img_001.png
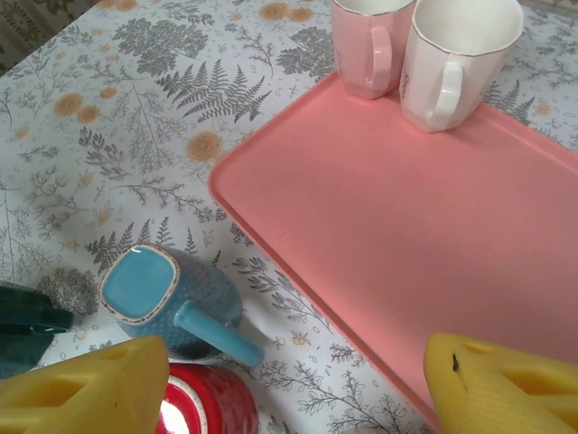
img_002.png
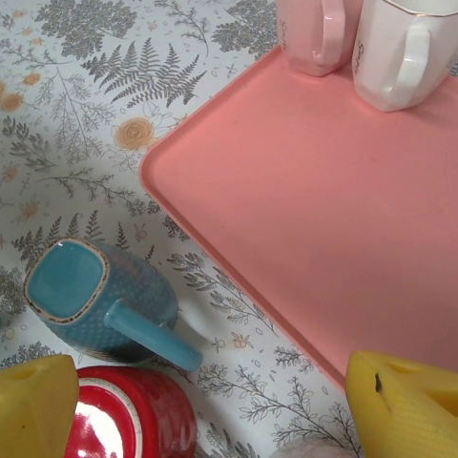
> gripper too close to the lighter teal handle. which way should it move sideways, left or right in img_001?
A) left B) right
B) right
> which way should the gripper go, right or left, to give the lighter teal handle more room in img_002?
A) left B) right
B) right
